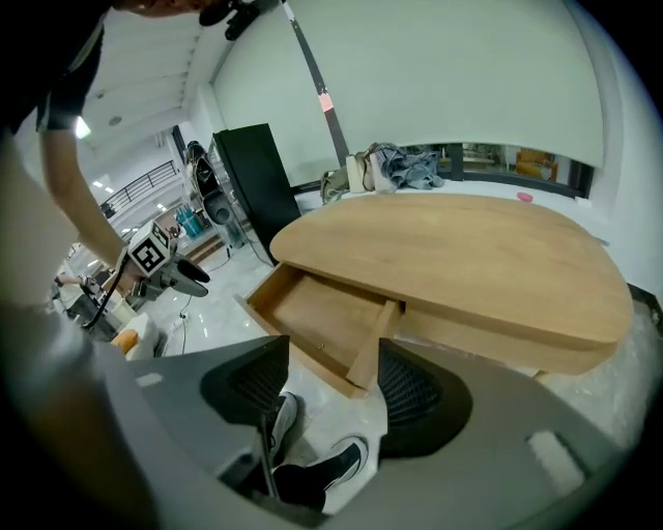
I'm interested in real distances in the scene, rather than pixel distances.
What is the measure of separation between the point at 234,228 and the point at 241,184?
4.294 ft

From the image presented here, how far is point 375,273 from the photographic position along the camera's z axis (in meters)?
0.244

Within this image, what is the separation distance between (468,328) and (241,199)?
1.164m

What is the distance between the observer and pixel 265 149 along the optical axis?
2.892 feet

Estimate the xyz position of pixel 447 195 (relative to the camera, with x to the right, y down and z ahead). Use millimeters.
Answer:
(392, -232, 448)

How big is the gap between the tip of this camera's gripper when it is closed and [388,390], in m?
0.056

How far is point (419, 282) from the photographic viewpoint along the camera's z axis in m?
0.204

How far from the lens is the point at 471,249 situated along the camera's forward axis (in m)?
0.219

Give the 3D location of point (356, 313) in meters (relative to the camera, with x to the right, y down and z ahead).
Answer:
(0.049, 0.107, 0.318)

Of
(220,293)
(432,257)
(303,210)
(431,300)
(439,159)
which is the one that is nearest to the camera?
(431,300)

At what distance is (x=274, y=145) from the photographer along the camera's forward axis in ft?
2.992

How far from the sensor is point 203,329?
882 mm

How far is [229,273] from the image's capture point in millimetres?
1448

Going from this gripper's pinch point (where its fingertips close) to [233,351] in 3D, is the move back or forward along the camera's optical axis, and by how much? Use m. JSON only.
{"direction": "back", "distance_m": 0.045}

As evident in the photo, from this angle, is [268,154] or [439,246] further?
[268,154]

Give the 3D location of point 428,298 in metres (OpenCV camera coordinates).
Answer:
(0.120, 0.046, 0.178)

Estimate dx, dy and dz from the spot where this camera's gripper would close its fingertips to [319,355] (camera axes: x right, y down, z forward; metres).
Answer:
(-0.019, 0.121, 0.160)

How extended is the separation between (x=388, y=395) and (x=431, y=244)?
0.266 m

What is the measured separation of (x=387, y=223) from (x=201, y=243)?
3251mm

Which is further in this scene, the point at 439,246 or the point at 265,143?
the point at 265,143

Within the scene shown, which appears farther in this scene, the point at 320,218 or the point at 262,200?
the point at 262,200

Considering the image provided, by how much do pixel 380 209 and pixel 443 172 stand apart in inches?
30.59

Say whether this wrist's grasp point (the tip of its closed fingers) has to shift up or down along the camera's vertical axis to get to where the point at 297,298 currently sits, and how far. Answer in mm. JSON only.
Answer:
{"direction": "down", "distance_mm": 44}

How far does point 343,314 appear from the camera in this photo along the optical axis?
32.6 centimetres

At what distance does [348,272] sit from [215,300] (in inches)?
53.93

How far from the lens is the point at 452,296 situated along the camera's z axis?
0.552 ft

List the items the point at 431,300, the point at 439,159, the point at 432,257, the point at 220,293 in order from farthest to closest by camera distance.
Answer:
the point at 220,293 → the point at 439,159 → the point at 432,257 → the point at 431,300
